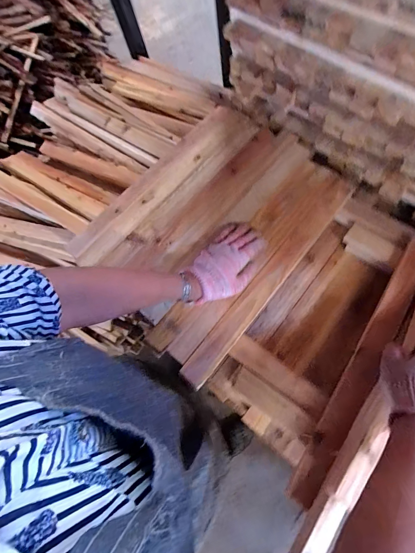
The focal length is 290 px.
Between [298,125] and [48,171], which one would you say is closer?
[298,125]

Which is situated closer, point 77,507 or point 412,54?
point 77,507

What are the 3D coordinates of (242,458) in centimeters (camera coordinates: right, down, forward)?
(14.9, 75.4, 121.1)

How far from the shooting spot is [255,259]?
0.548 meters

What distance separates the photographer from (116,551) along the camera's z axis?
0.500 ft

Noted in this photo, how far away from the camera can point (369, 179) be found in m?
0.615

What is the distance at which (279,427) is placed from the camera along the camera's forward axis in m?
0.492

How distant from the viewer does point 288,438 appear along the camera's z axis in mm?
490

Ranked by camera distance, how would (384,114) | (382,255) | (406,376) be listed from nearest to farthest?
(406,376) < (384,114) < (382,255)

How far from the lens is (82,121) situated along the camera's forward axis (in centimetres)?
97.1

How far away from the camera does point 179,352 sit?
1.628 ft

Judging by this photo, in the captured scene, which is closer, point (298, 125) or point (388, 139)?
point (388, 139)

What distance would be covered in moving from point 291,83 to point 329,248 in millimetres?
353

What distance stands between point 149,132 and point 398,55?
700 mm

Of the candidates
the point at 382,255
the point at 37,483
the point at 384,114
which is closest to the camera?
the point at 37,483

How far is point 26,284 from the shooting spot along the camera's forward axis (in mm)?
316

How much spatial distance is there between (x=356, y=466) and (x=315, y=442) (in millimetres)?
67

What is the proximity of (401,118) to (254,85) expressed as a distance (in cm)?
32.3

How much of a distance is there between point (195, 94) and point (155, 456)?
1.199m

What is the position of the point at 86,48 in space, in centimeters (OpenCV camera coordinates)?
(-80.9, -153.9, 193.3)

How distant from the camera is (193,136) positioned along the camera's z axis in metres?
0.692

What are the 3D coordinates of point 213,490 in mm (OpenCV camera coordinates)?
(13, 396, 545)

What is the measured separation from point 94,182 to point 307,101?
2.413 ft
